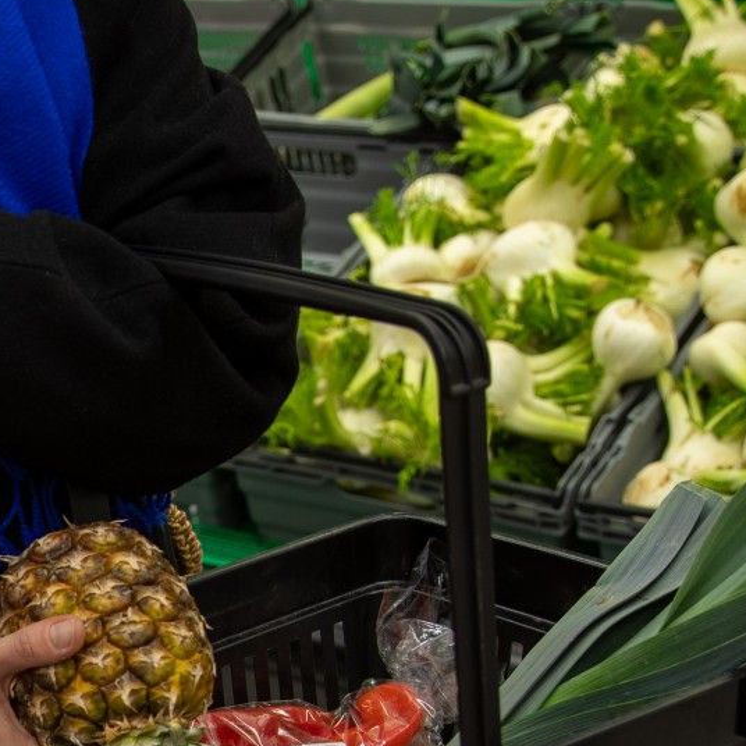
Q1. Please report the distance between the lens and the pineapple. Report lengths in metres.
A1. 1.29 meters

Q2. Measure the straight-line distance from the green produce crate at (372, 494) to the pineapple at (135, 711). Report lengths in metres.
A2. 1.06 meters

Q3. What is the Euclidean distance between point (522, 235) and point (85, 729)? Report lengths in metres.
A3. 1.26 meters

